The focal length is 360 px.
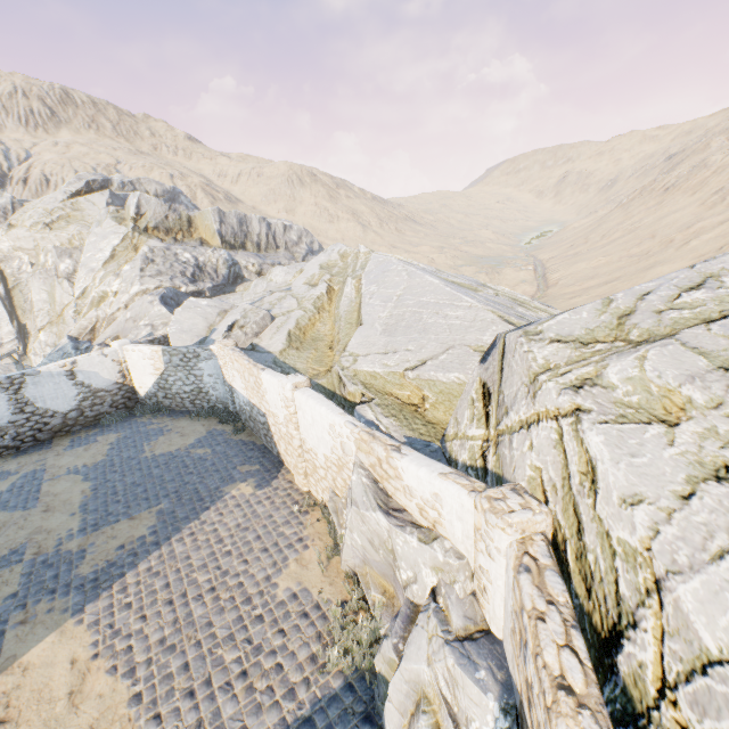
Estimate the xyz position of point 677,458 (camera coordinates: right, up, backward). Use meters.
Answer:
(3.65, -1.10, -4.25)

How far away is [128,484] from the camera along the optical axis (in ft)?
37.3

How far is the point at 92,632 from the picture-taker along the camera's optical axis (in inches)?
269

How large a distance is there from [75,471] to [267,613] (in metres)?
9.81

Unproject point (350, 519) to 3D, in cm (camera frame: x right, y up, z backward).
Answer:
(-27, -295, -691)

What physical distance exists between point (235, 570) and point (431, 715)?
5175 millimetres

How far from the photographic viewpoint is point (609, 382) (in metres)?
5.19

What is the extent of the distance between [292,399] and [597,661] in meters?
7.37

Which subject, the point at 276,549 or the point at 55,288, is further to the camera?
the point at 55,288

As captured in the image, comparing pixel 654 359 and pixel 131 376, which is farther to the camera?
pixel 131 376

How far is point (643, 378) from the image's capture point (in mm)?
5066

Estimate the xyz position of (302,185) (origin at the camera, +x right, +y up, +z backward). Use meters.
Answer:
(-13.57, 39.22, -79.69)

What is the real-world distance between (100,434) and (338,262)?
15.4m

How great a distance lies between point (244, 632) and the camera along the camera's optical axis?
6.57m

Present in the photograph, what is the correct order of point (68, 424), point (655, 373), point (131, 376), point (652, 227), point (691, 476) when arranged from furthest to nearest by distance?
point (652, 227), point (131, 376), point (68, 424), point (655, 373), point (691, 476)

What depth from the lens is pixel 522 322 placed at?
10016mm

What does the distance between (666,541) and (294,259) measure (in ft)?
125

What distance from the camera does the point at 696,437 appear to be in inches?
173

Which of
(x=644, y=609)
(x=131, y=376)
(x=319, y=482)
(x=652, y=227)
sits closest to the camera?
(x=644, y=609)

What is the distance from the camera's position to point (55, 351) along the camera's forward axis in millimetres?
22703

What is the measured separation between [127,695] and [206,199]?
74983 mm

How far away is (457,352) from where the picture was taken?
390 inches

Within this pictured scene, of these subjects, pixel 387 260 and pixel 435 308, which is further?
pixel 387 260
